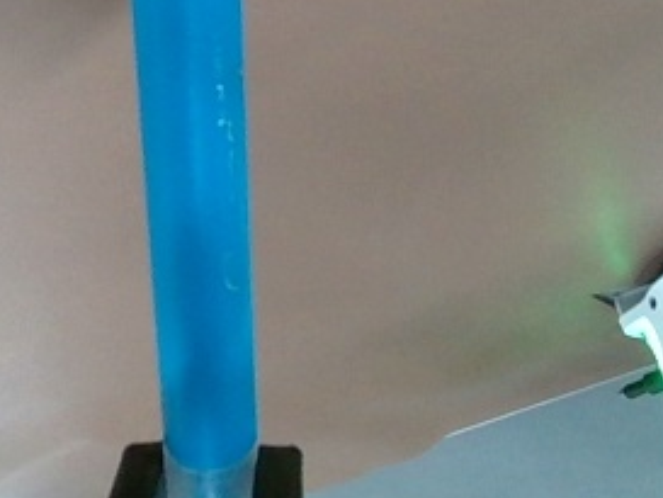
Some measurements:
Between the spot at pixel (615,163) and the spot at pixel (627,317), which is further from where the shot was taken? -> the spot at pixel (627,317)
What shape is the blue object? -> Long and straight, like a tube
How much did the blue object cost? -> Can't tell from the photo
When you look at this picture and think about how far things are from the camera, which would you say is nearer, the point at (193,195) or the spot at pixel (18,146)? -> the point at (193,195)
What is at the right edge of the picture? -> Part of a white and green device
